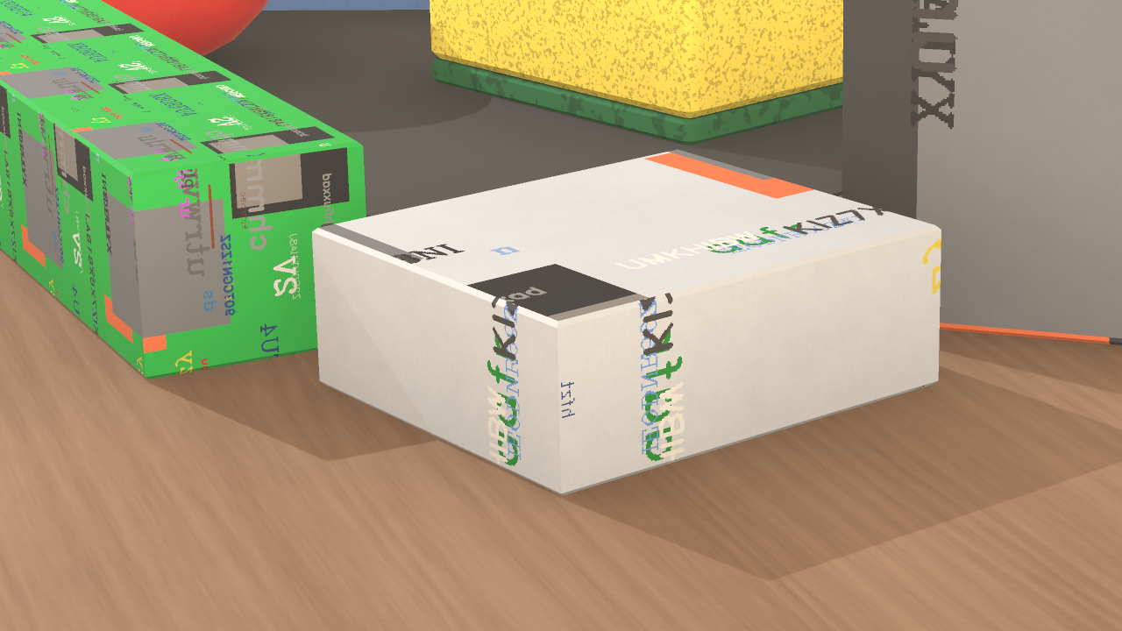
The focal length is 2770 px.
the sponge seen at 649,60 distance from the box seen at 626,314 ... 217 mm
lens-to-sponge seen at 649,60 distance ... 642 mm
which nearer the point at 699,131 vs the box seen at 626,314 ... the box seen at 626,314
depth to the point at 717,205 ... 487 mm
the point at 1011,259 observed depth ... 498 mm
camera range to the point at 666,46 ... 637 mm
